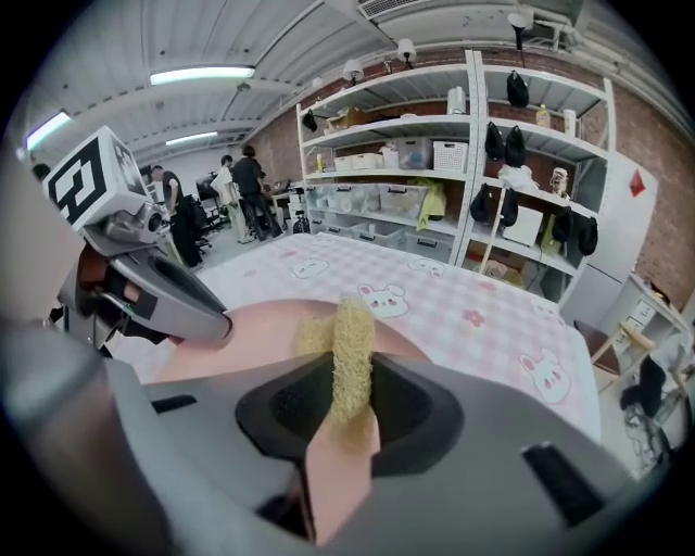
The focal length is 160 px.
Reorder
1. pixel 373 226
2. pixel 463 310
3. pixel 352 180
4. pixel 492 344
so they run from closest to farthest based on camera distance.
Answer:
pixel 492 344 < pixel 463 310 < pixel 373 226 < pixel 352 180

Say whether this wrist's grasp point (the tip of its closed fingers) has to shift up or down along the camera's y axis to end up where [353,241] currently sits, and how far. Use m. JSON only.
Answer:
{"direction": "up", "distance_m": 0.145}

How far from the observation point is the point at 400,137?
148.3 centimetres

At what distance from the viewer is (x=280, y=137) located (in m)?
2.779

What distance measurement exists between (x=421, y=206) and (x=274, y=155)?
3847 millimetres

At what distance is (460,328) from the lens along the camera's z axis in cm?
19.7

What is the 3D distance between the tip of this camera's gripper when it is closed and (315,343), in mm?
24

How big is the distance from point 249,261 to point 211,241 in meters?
4.108

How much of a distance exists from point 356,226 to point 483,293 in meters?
1.531

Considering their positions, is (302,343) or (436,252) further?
(436,252)

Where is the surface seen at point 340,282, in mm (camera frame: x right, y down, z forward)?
(-24, 18, 299)

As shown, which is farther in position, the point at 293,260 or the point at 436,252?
the point at 436,252

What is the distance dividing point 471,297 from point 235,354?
0.341m

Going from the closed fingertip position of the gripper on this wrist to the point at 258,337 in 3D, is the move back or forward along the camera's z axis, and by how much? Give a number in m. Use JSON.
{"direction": "forward", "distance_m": 0.024}

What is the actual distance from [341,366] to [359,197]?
1623 millimetres

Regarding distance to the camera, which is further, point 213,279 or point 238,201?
point 238,201

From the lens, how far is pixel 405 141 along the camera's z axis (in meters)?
1.019

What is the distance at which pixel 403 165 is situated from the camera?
3.717 feet

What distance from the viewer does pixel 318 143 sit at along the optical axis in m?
1.666

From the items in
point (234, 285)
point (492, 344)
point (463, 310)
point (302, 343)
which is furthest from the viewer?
point (234, 285)

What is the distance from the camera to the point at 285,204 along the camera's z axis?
9.705ft

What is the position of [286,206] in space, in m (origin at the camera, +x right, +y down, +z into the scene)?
(-1.332, -1.309, 2.964)

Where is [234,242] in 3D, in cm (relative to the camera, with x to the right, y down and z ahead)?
(-238.9, -60.5, 280.9)

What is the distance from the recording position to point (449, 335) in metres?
0.191

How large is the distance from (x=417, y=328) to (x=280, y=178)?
14.245 feet

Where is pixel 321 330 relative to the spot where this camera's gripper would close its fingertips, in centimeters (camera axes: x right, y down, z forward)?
(-1.6, -1.0, 0.9)

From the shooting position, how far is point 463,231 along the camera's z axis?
1.102m
